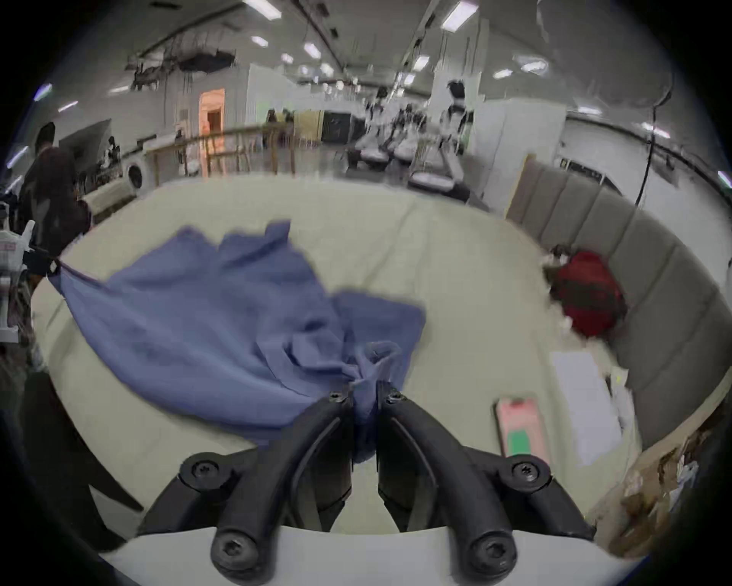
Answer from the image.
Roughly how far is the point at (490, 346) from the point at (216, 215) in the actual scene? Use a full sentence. The 3D distance between the point at (490, 346) and the point at (216, 215) comes to 28.8 in.
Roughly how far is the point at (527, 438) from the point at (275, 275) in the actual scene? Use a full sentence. The 3D distance between the point at (527, 438) and the point at (275, 275) comes to 16.4 in.
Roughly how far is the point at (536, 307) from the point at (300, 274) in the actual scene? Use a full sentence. The 3D distance between the point at (536, 307) and the point at (300, 274) comes to 19.1 in.
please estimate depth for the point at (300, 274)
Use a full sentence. In camera coordinates, the point at (300, 274) has a depth of 12.7 in.
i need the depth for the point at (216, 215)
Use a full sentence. The point at (216, 215) appears at a camera distance of 20.0 in.
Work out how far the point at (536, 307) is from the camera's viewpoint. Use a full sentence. The picture puts the point at (536, 307) at a depth of 15.1 in.
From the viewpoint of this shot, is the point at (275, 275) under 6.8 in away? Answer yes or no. no
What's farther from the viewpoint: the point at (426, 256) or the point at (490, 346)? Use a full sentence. Of the point at (426, 256) and the point at (490, 346), the more distant from the viewpoint is the point at (426, 256).
